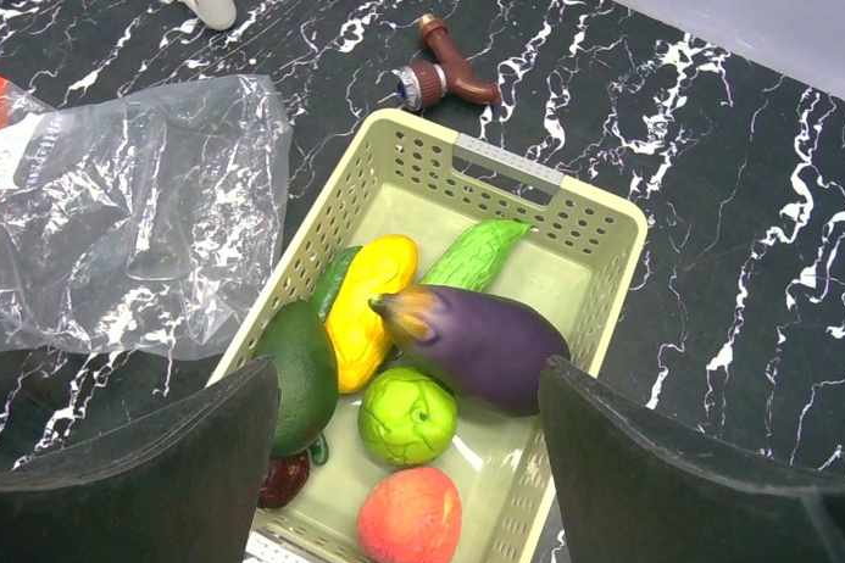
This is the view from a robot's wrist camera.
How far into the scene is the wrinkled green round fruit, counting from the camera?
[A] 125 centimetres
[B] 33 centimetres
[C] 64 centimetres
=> B
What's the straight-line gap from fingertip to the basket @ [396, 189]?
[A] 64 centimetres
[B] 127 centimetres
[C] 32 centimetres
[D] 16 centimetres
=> C
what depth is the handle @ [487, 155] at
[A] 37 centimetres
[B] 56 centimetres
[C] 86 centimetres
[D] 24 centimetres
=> A
